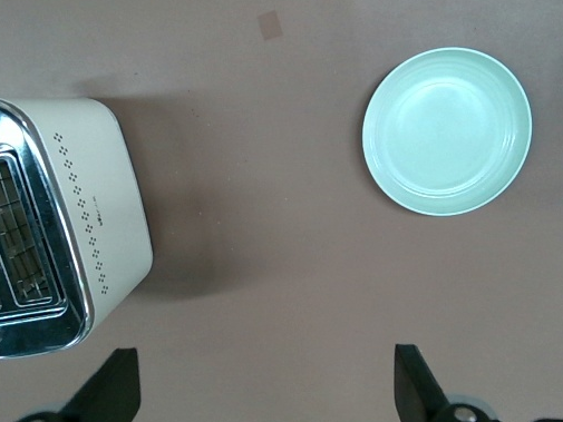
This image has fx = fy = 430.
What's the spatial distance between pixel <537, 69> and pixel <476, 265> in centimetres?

about 25.4 centimetres

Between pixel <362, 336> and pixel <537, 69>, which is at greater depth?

pixel <362, 336>

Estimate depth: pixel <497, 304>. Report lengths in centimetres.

about 57.0 centimetres

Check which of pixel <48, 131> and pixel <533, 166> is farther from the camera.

pixel <533, 166>

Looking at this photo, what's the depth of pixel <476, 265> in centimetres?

about 55.9 centimetres

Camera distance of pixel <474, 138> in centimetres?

about 51.3 centimetres

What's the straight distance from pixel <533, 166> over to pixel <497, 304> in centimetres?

about 18.8 centimetres

